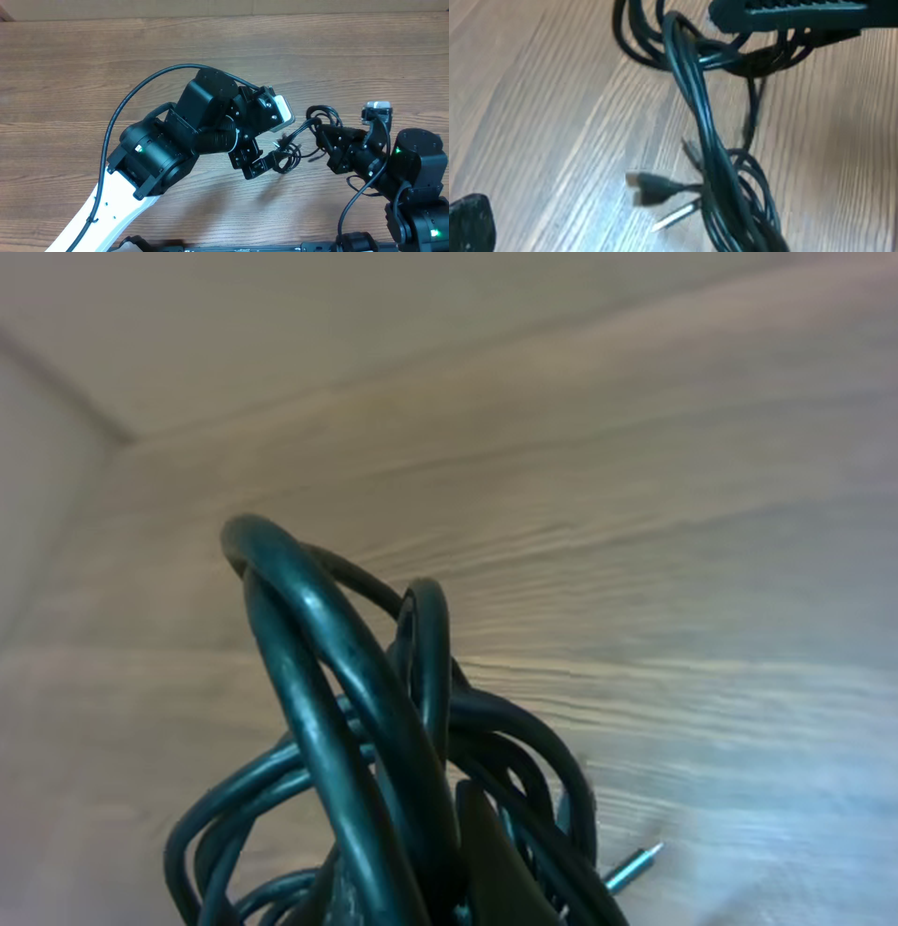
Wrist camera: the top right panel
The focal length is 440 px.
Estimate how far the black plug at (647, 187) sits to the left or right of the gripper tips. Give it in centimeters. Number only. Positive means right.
-7
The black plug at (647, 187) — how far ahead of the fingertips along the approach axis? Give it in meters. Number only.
0.28
